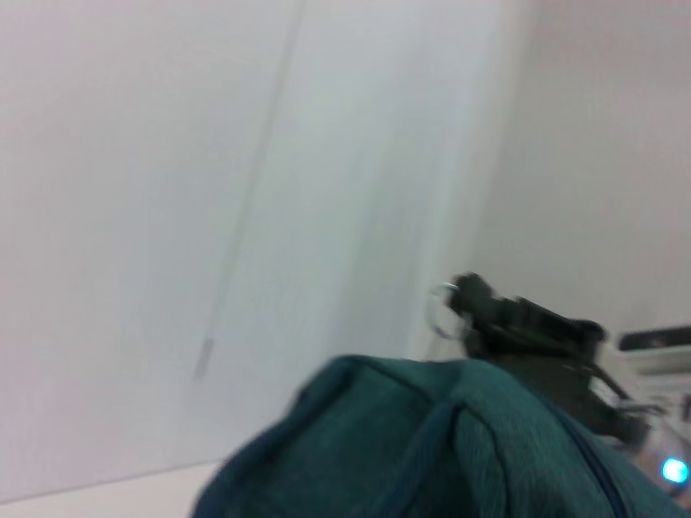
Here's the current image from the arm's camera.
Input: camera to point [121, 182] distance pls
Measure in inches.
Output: Point [121, 182] lies at roughly 21.1 inches from the camera.
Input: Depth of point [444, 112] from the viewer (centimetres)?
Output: Point [444, 112] sits 118.3 centimetres from the camera.
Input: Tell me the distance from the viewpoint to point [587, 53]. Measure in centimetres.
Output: The camera is separated from point [587, 53] by 159.4 centimetres.
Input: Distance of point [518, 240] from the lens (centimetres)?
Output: From the lens, point [518, 240] is about 159.5 centimetres away.
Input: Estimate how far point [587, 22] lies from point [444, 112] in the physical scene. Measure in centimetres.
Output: The estimated distance from point [587, 22] to point [444, 112] is 66.6 centimetres.
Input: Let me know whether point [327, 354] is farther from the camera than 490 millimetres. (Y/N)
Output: Y.
